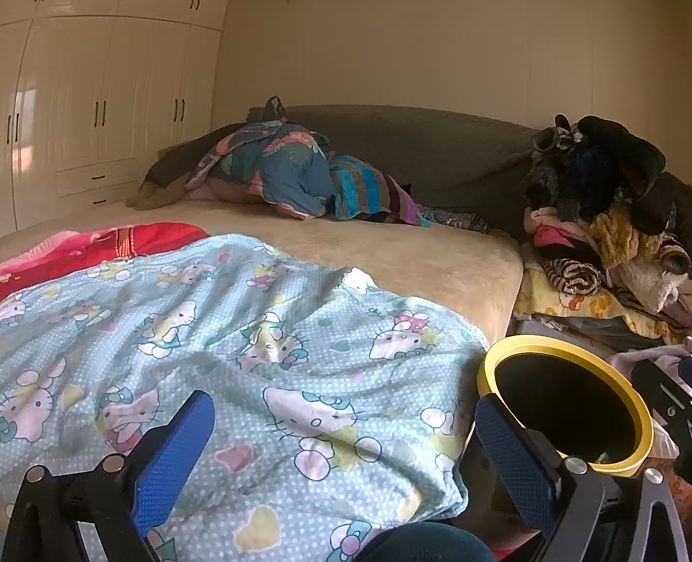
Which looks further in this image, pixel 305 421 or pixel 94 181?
pixel 94 181

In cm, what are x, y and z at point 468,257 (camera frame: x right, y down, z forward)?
(37.5, -7.5, 94.0)

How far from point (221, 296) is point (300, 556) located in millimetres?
406

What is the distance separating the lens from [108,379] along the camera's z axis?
26.9 cm

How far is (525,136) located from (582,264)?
2.900ft

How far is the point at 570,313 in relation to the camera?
2.963 ft

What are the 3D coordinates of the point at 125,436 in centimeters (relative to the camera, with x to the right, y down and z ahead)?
(-19.3, 13.1, 20.8)

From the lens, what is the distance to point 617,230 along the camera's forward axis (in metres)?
0.76

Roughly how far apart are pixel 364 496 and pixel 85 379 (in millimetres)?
298

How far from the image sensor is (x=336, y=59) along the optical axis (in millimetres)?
1983

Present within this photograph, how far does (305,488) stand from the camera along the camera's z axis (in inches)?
7.94

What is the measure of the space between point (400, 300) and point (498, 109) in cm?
167.3

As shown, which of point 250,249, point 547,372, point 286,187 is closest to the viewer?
point 547,372

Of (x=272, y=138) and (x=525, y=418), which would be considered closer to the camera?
(x=525, y=418)

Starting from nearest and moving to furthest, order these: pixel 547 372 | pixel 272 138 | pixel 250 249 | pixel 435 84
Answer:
pixel 547 372 → pixel 250 249 → pixel 272 138 → pixel 435 84

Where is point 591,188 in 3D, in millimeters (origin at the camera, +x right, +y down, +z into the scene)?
(838, -339, 840)

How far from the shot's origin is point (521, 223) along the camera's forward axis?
4.731 feet

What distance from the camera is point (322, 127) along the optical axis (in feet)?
6.52

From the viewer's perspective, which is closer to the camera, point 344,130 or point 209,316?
point 209,316

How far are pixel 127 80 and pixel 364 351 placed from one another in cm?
300.5

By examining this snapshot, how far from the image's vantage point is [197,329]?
1.303 ft

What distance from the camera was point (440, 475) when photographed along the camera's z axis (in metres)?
0.24

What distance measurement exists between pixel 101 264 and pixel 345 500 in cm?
58.0
